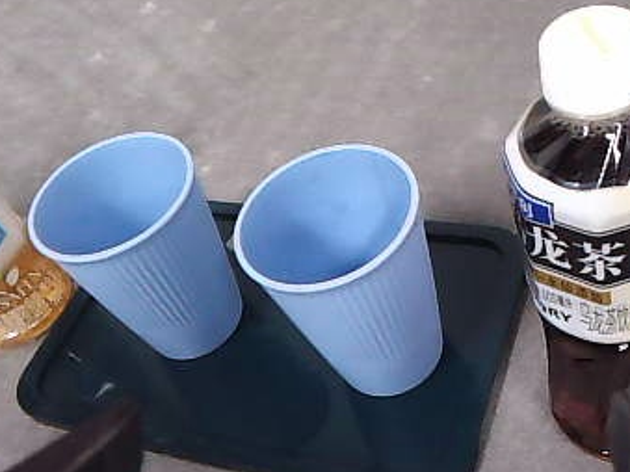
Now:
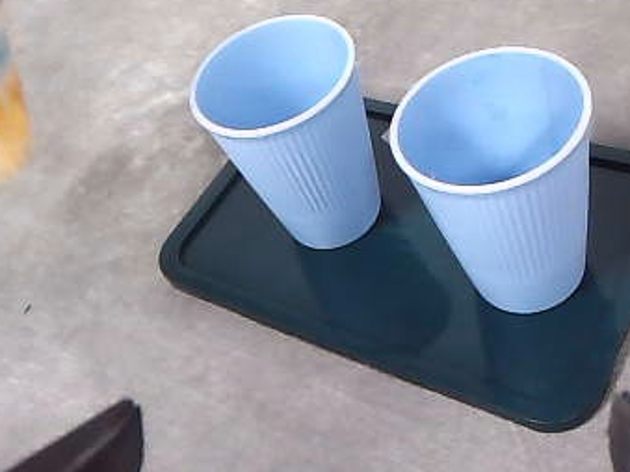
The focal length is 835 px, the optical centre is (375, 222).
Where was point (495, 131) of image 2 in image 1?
[339, 223]
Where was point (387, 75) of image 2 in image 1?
[237, 176]
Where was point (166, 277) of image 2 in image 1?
[26, 413]
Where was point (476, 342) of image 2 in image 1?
[351, 432]
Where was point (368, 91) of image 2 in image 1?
[219, 195]
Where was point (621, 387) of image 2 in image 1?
[490, 455]
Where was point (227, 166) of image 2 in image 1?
[78, 290]
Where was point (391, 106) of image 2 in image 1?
[243, 207]
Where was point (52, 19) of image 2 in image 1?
out of view
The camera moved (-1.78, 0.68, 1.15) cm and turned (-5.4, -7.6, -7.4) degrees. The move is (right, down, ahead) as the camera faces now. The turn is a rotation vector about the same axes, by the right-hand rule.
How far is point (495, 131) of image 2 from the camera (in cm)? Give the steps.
Same point in image 1: (339, 223)
Lens distortion: small
Without the rotation = (339, 223) rotated by (5.4, 7.6, 7.4) degrees = (455, 147)
Shift in x = 455 − 495 = -40 px
Pixels from centre = 455 − 375 = 80 px
Depth = (focal length × move right − pixels from centre × move ahead) / shift = (835 × (-1.78) − 80 × 1.15) / (-40) = (-1486.3 − 92) / (-40) = -1578.3 / (-40) = 39.5 cm
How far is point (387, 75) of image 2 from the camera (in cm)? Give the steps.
Same point in image 1: (237, 176)
Lens distortion: small
Without the rotation = (237, 176) rotated by (5.4, 7.6, 7.4) degrees = (360, 87)
Shift in x = 360 − 387 = -27 px
Pixels from centre = 360 − 375 = -15 px
Depth = (focal length × move right − pixels from centre × move ahead) / shift = (835 × (-1.78) − (-15) × 1.15) / (-27) = (-1486.3 − (-17.25)) / (-27) = -1469.05 / (-27) = 54.4 cm
